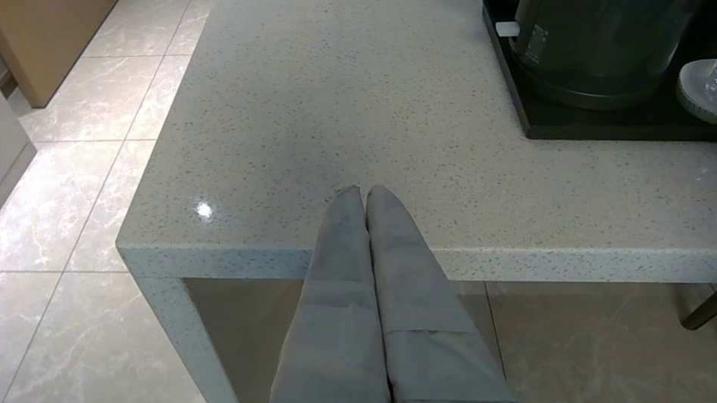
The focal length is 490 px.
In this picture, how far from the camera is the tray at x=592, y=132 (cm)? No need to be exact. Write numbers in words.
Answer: forty-five centimetres
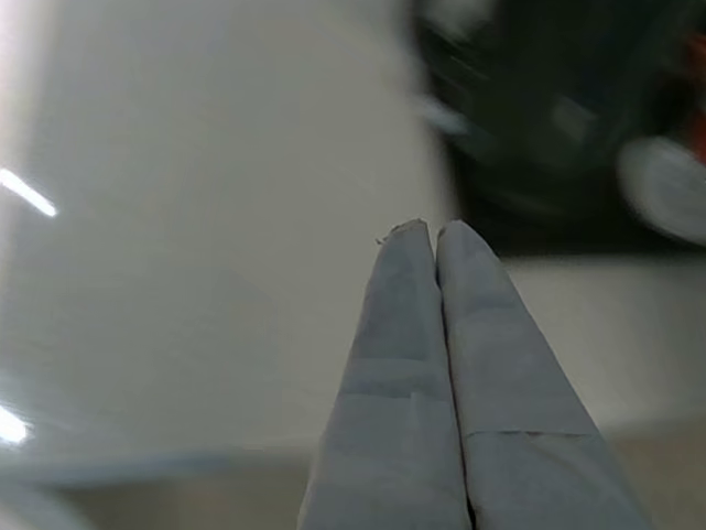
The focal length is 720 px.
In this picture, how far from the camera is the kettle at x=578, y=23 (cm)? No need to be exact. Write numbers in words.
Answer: forty-four centimetres
